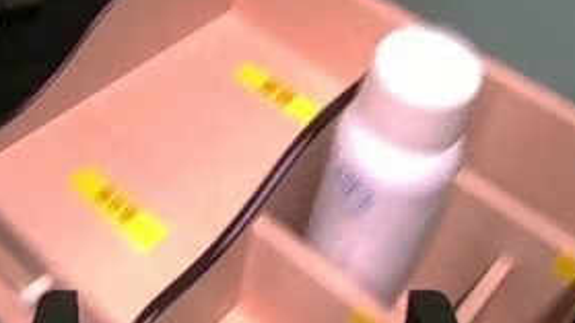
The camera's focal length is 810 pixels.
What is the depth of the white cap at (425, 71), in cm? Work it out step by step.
Physical span ~ 4.0 cm
Endpoints: (400, 142), (441, 30)
Span in the image = sqrt((441 - 400)**2 + (142 - 30)**2) = 119 px
Distance from the camera = focal length * physical span / span in the image = 810 * 4.0 / 119 = 27.2 cm
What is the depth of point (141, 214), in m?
0.334
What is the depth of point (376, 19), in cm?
36.9
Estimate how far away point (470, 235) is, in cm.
31.6
